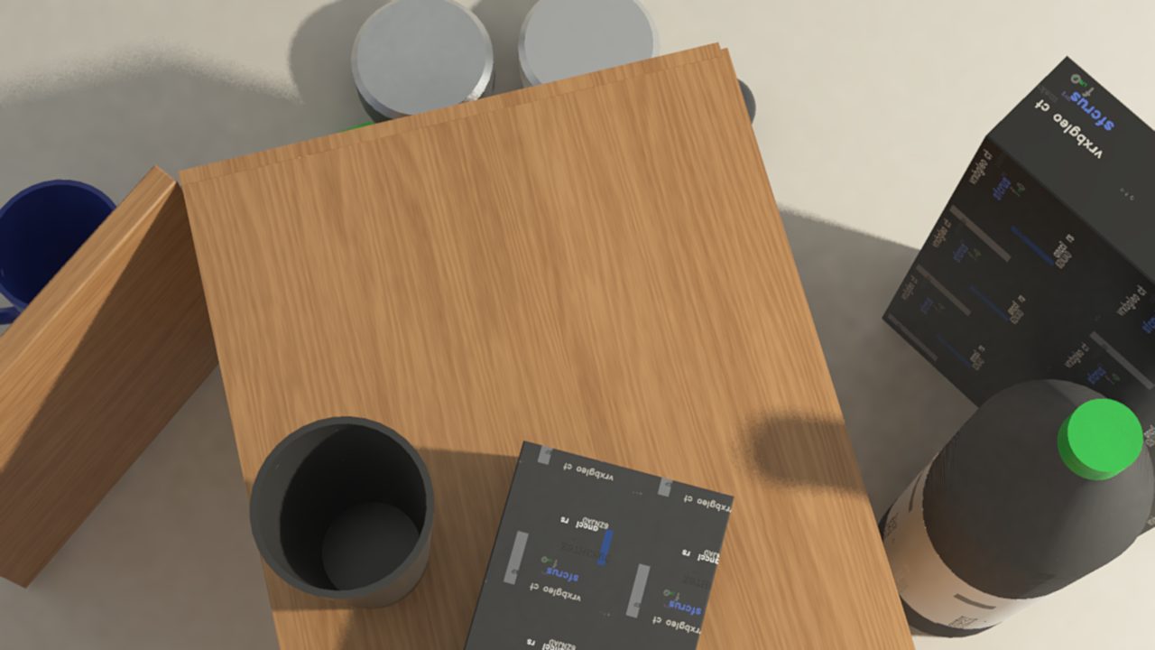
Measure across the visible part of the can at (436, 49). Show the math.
Actual size ≈ 8.4 cm
Edge pixels: (352, 69), (489, 37)
Apparent size = √((489 − 352)² + (69 − 37)²) = 141 px
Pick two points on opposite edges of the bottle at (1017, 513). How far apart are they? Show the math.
Actual size ≈ 8.9 cm
Edge pixels: (967, 422), (1060, 590)
Apparent size = √((1060 − 967)² + (590 − 422)²) = 192 px
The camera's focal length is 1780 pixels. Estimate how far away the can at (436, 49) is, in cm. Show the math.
Depth = focal length × actual size / apparent size = 1780 × 8.4 / 141 = 106.0 cm
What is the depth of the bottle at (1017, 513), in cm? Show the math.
Depth = focal length × actual size / apparent size = 1780 × 8.9 / 192 = 82.5 cm
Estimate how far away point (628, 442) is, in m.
0.797
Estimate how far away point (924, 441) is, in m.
1.028
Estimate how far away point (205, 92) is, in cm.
109.1
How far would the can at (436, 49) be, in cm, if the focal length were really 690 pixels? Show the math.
Depth = focal length × actual size / apparent size = 690 × 8.4 / 141 = 41.1 cm
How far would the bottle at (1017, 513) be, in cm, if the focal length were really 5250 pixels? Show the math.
Depth = focal length × actual size / apparent size = 5250 × 8.9 / 192 = 243.4 cm
